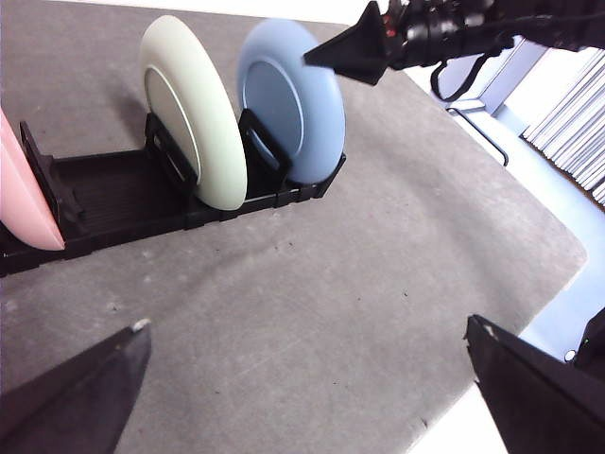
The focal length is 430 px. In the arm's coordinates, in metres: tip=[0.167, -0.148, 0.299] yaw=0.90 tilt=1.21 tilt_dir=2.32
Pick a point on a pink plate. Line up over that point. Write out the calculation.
Pink plate: at (19, 189)
Spot straight below the gripper: below the image
Error right in the image ≈ -0.152 m
Error up in the image ≈ 0.153 m
Image right, in the arm's axes = (cos(yaw), sin(yaw)) = (cos(0.90), sin(0.90)) = (0.622, 0.783)
Image up, in the arm's axes = (-sin(yaw), cos(yaw)) = (-0.783, 0.622)
Move = error right × image right + error up × image up = -0.152 × (0.622, 0.783) + 0.153 × (-0.783, 0.622) = (-0.214, -0.024) m
Goal = tip + move = (0.167, -0.148) + (-0.214, -0.024) = (-0.047, -0.172) m
Length of the move = √((-0.214)² + (-0.024)²) = 0.215 m
Lined up to begin with (within 0.02 m)? 0.215 ≥ 0.02, so no
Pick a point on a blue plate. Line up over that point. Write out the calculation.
Blue plate: at (285, 105)
Spot straight below the gripper: below the image
Error right in the image ≈ 0.019 m
Error up in the image ≈ 0.374 m
Image right, in the arm's axes = (cos(yaw), sin(yaw)) = (cos(0.90), sin(0.90)) = (0.622, 0.783)
Image up, in the arm's axes = (-sin(yaw), cos(yaw)) = (-0.783, 0.622)
Move = error right × image right + error up × image up = 0.019 × (0.622, 0.783) + 0.374 × (-0.783, 0.622) = (-0.281, 0.248) m
Goal = tip + move = (0.167, -0.148) + (-0.281, 0.248) = (-0.114, 0.100) m
Length of the move = √((-0.281)² + 0.248²) = 0.375 m
Lined up to begin with (within 0.02 m)? 0.375 ≥ 0.02, so no
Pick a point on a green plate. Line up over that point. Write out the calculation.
Green plate: at (194, 124)
Spot straight below the gripper: below the image
Error right in the image ≈ -0.063 m
Error up in the image ≈ 0.258 m
Image right, in the arm's axes = (cos(yaw), sin(yaw)) = (cos(0.90), sin(0.90)) = (0.622, 0.783)
Image up, in the arm's axes = (-sin(yaw), cos(yaw)) = (-0.783, 0.622)
Move = error right × image right + error up × image up = -0.063 × (0.622, 0.783) + 0.258 × (-0.783, 0.622) = (-0.241, 0.111) m
Goal = tip + move = (0.167, -0.148) + (-0.241, 0.111) = (-0.074, -0.037) m
Length of the move = √((-0.241)² + 0.111²) = 0.265 m
Lined up to begin with (within 0.02 m)? 0.265 ≥ 0.02, so no
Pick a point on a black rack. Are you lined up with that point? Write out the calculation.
Black rack: at (105, 189)
Spot straight below the gripper: below the image
Error right in the image ≈ -0.141 m
Error up in the image ≈ 0.304 m
Image right, in the arm's axes = (cos(yaw), sin(yaw)) = (cos(0.90), sin(0.90)) = (0.622, 0.783)
Image up, in the arm's axes = (-sin(yaw), cos(yaw)) = (-0.783, 0.622)
Move = error right × image right + error up × image up = -0.141 × (0.622, 0.783) + 0.304 × (-0.783, 0.622) = (-0.326, 0.079) m
Goal = tip + move = (0.167, -0.148) + (-0.326, 0.079) = (-0.159, -0.069) m
Length of the move = √((-0.326)² + 0.079²) = 0.335 m
Lined up (within 0.02 m)? 0.335 ≥ 0.02, so no
